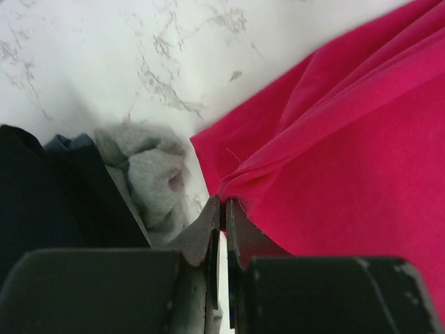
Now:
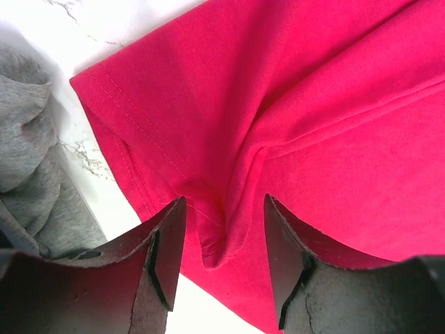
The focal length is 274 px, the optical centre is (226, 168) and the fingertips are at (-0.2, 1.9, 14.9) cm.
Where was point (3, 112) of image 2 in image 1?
[160, 172]
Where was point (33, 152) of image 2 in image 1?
[172, 197]
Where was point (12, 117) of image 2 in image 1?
[164, 176]
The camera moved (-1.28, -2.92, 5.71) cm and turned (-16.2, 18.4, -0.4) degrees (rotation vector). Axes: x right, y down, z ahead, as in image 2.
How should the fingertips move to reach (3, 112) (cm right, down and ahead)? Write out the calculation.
Match in image 1: (160, 172)
Lens distortion: small
With the camera's turn undone = (160, 172) rotated by (16.2, -18.4, 0.4) degrees = (50, 86)
Disparity in x = 50 - 3 = 47 px
Pixels from centre = 50 - 226 = -176 px
Depth = (focal length · move right - pixels from centre · move ahead) / disparity = (274 · (-1.28) - (-176) · 5.71) / 47 = (-350.72 - (-1004.96)) / 47 = 654.24 / 47 = 13.9 cm
Right of the camera ≈ -11.5 cm
Down from the camera ≈ -2.9 cm
Offset = (right, down, depth) - fingertips = (-11.5, -2.9, 13.9) - (-0.2, 1.9, 14.9) = (-11.3, -4.8, -1.0) cm
Would the fingertips close on that exact spot? no
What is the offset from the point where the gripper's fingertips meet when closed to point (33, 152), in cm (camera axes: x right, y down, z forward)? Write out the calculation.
Match in image 1: (172, 197)
Lens distortion: small
With the camera's turn undone = (172, 197) rotated by (16.2, -18.4, 0.4) degrees = (69, 116)
Disparity in x = 69 - 33 = 36 px
Pixels from centre = 69 - 226 = -157 px
Depth = (focal length · move right - pixels from centre · move ahead) / disparity = (274 · (-1.28) - (-157) · 5.71) / 36 = (-350.72 - (-896.47)) / 36 = 545.75 / 36 = 15.2 cm
Right of the camera ≈ -10.9 cm
Down from the camera ≈ -0.9 cm
Offset = (right, down, depth) - fingertips = (-10.9, -0.9, 15.2) - (-0.2, 1.9, 14.9) = (-10.7, -2.8, 0.3) cm
Would the fingertips close on that exact spot? no
